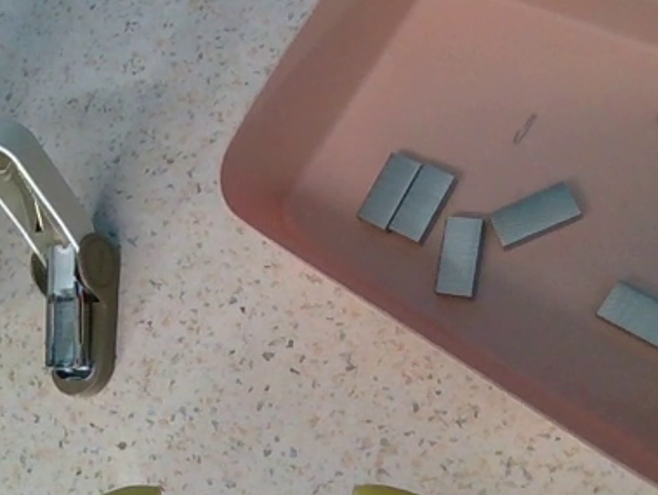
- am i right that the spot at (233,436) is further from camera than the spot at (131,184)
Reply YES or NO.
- NO.
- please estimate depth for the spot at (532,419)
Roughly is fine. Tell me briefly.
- I'd estimate 22 centimetres.
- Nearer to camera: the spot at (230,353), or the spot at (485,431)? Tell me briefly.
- Going with the spot at (485,431).
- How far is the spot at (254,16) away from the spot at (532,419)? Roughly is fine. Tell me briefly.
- They're about 20 centimetres apart.
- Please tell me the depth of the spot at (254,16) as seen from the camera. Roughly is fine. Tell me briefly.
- Close to 30 centimetres.
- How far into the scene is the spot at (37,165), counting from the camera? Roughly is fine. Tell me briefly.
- I'd estimate 24 centimetres.
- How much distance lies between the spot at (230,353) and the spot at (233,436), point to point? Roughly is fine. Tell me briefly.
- Best guess: 3 centimetres.
